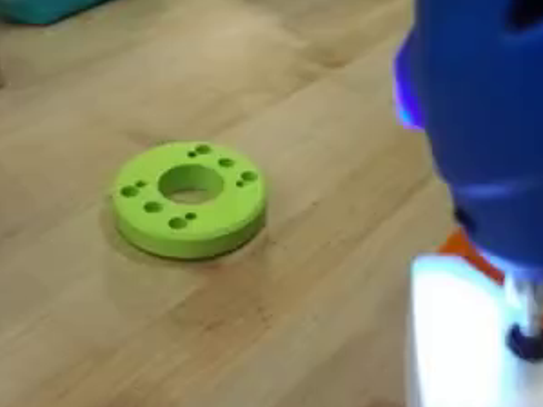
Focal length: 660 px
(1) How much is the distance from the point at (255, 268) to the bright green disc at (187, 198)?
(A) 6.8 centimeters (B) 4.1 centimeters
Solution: (A) 6.8 centimeters
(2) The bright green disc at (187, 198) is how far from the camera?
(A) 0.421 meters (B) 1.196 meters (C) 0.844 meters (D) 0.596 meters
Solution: (A) 0.421 meters
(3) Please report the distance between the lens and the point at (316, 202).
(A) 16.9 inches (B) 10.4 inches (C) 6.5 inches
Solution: (A) 16.9 inches
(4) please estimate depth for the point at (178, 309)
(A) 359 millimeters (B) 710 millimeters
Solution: (A) 359 millimeters
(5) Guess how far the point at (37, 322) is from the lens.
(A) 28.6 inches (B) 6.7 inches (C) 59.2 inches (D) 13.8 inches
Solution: (D) 13.8 inches
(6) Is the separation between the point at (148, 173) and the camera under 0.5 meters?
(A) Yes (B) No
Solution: (A) Yes
